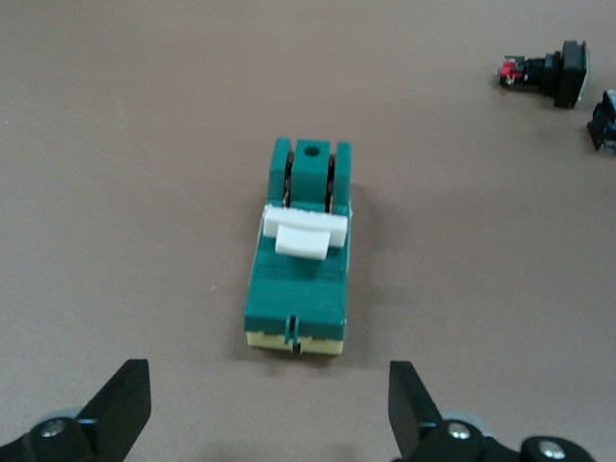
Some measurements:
i need the depth for pixel 446,336
I need it in millimeters. Spell it out.
Answer:
Two hundred eight millimetres
i need the depth for pixel 409,398
I need it in millimeters. Spell it out.
Answer:
One hundred twenty-seven millimetres
i need the depth for pixel 147,30
I need it in millimeters. Spell it out.
Answer:
Four hundred twenty-seven millimetres
i need the depth for pixel 43,67
I need it in millimeters. Spell it out.
Answer:
Three hundred seventy-four millimetres
